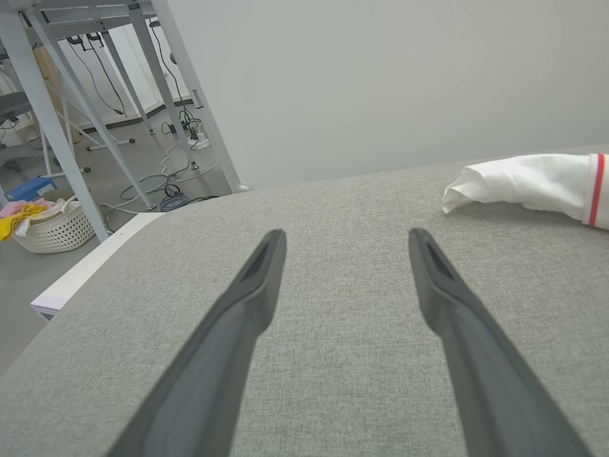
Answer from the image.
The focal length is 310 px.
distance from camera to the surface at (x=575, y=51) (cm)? 42.6 centimeters.
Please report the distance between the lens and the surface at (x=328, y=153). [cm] 62.1 centimeters.
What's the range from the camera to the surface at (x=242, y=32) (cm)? 51.2 centimeters.
